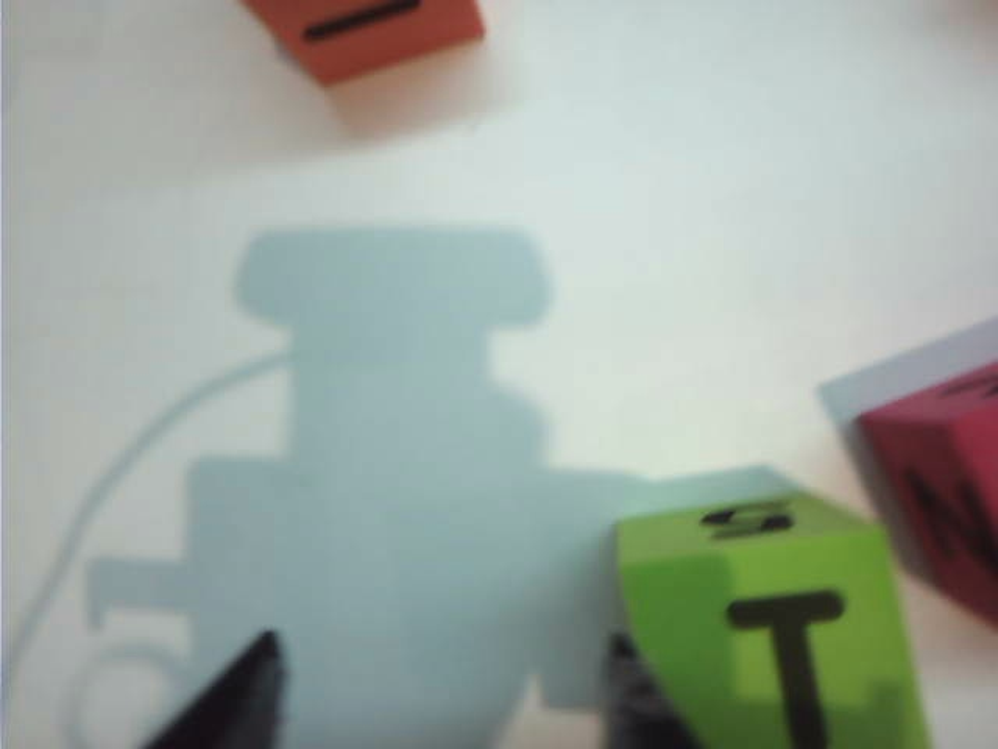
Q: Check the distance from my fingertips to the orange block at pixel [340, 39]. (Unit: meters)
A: Looks like 0.155 meters.
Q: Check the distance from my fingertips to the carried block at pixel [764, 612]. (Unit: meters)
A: Looks like 0.068 meters.
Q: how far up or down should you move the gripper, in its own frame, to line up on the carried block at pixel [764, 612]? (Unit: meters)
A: You'd move 0.023 meters down.
